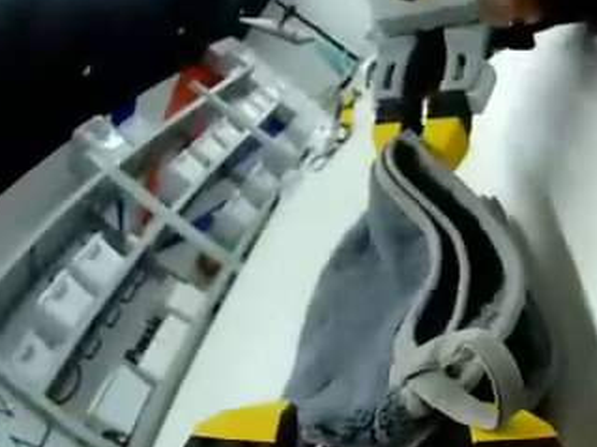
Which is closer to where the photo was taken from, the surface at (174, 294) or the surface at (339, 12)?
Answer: the surface at (174, 294)
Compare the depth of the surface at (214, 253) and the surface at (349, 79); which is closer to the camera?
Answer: the surface at (349, 79)
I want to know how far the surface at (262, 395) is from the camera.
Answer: about 43 centimeters
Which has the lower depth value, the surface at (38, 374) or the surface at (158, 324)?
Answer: the surface at (38, 374)
